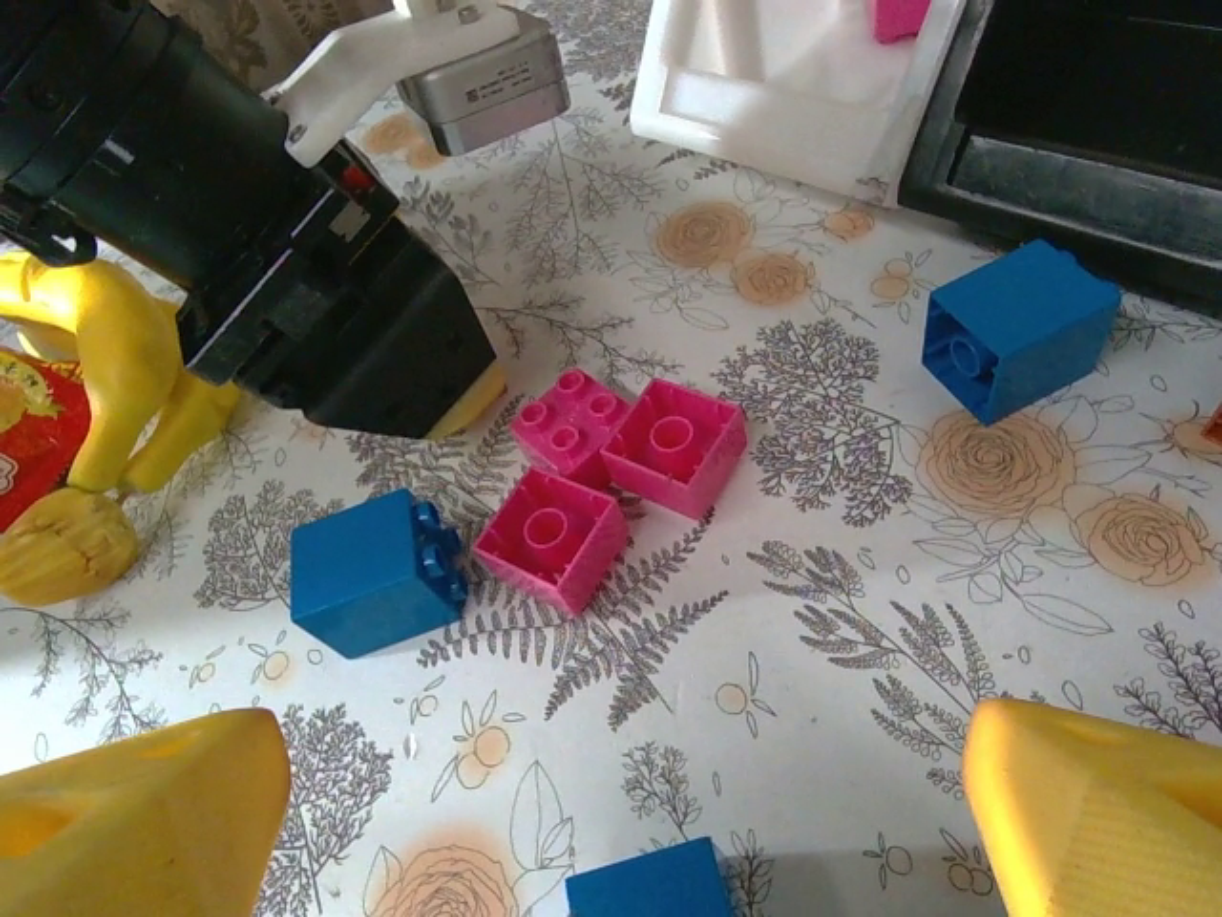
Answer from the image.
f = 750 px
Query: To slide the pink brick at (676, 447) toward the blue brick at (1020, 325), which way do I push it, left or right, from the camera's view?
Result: right
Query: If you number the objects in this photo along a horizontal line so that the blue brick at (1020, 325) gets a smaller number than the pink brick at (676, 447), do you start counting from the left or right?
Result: right
